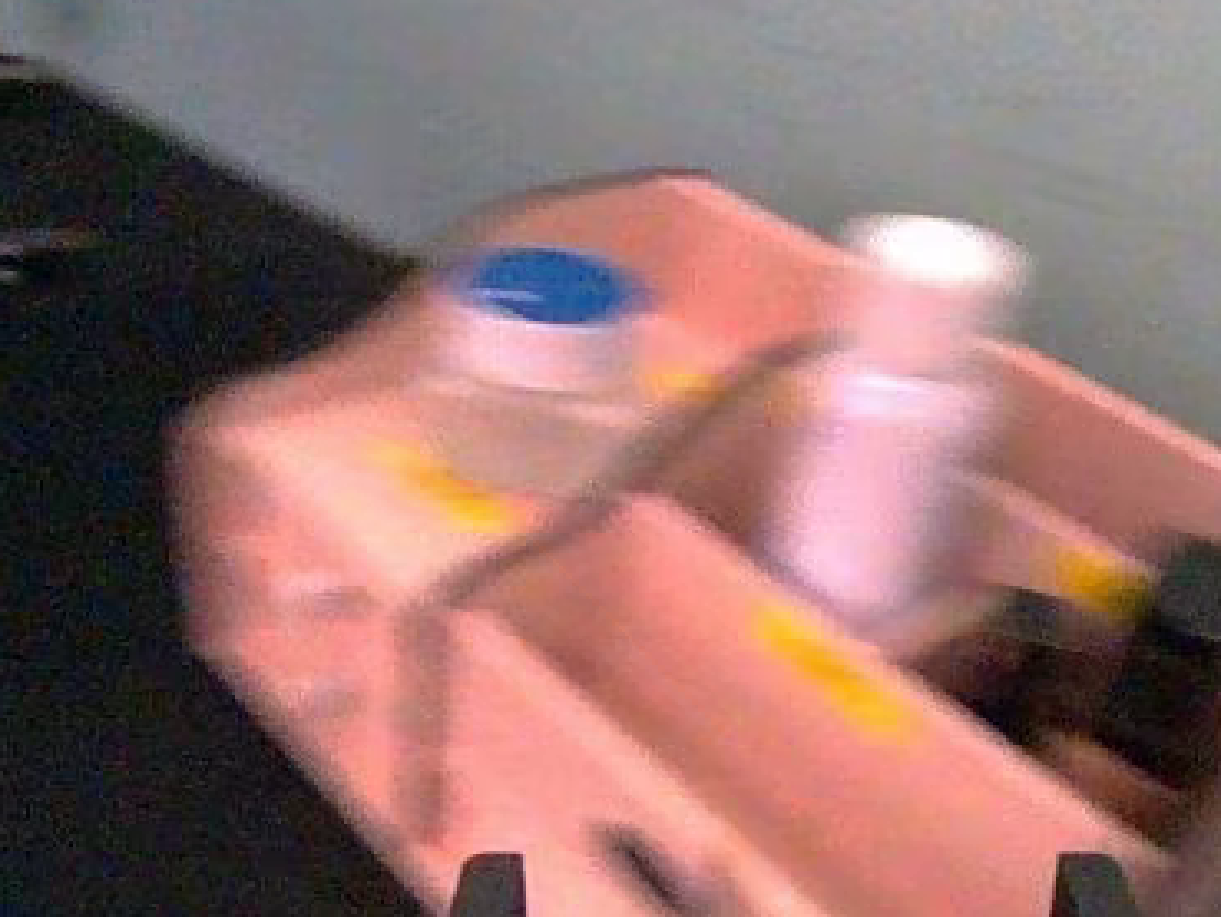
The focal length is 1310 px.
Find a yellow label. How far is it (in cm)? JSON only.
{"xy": [792, 637], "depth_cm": 31.6}
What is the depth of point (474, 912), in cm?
14.8
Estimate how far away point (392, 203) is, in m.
0.687
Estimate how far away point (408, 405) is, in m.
0.405
